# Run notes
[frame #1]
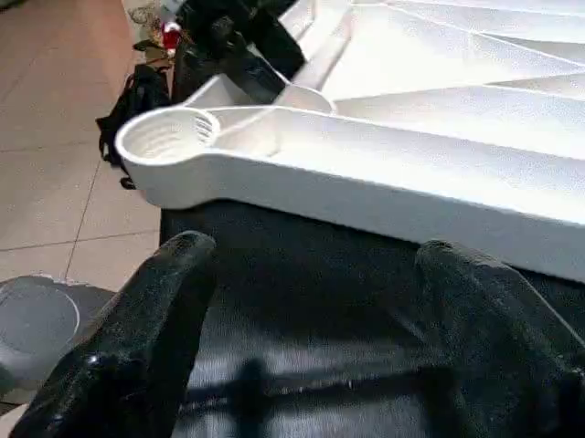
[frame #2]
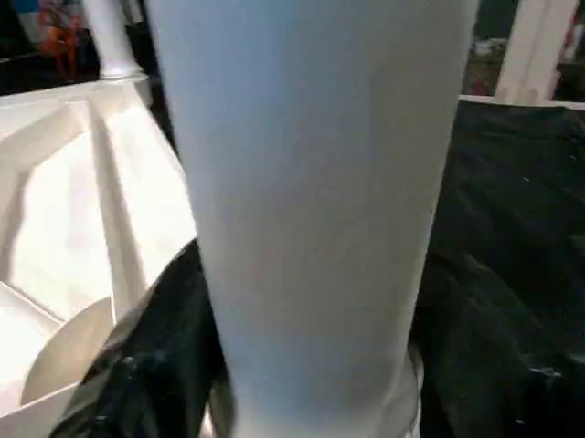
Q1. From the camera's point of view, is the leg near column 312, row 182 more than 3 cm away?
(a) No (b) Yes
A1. b

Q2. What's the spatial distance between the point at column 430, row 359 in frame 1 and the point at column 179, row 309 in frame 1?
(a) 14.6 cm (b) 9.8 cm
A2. a

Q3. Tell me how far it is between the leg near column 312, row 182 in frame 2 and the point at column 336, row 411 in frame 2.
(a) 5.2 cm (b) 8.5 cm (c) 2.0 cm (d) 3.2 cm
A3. a

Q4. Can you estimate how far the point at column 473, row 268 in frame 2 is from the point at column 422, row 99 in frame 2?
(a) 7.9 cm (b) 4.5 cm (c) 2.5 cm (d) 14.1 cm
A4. b

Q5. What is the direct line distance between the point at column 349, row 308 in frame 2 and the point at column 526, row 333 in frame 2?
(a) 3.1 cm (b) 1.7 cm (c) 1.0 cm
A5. a

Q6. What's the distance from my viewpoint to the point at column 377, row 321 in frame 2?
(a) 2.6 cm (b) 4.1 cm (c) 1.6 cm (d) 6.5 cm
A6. d

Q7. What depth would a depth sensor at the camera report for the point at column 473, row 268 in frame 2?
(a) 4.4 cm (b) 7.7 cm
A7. b

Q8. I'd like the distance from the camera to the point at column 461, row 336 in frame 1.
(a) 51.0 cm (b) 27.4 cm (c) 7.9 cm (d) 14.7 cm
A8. c

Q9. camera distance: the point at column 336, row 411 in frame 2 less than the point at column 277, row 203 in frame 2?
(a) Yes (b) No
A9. b

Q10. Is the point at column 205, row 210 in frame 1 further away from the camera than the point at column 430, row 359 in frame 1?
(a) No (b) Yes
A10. b

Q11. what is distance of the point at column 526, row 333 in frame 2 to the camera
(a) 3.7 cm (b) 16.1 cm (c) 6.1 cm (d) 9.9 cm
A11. c

